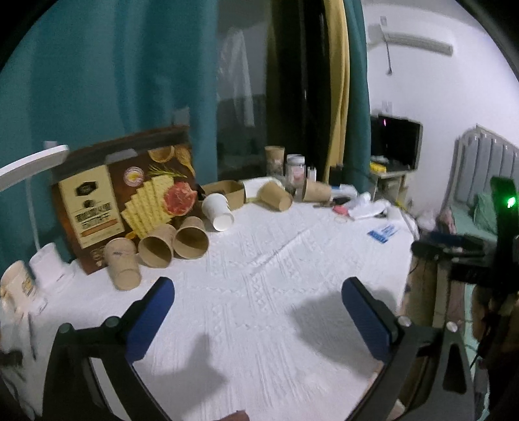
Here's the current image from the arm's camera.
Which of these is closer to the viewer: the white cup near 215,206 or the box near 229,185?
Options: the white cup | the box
the white cup

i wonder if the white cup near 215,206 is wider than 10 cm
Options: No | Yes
No

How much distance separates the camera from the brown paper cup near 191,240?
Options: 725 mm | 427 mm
427 mm

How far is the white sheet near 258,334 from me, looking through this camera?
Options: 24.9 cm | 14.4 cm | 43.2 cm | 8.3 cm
24.9 cm

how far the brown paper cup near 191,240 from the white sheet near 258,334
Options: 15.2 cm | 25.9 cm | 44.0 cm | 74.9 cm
25.9 cm

